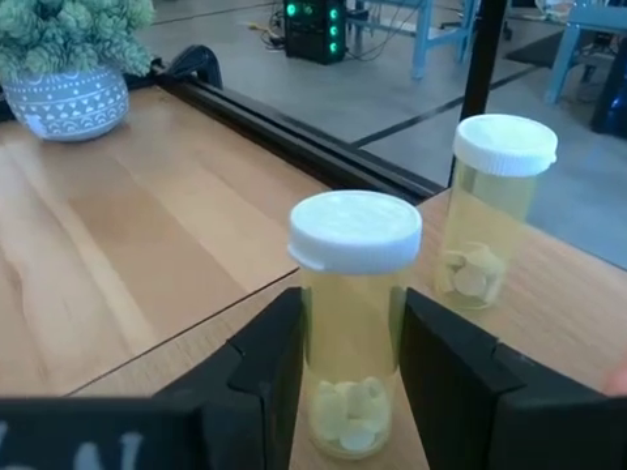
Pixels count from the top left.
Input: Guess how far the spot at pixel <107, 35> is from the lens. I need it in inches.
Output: 13 in
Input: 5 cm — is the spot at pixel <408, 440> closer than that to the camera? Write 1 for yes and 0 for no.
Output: 0
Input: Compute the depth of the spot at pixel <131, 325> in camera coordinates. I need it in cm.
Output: 20 cm
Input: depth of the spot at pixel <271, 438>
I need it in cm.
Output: 6 cm
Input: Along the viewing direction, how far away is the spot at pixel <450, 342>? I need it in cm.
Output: 8 cm
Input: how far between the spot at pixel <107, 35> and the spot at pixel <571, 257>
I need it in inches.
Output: 14 in
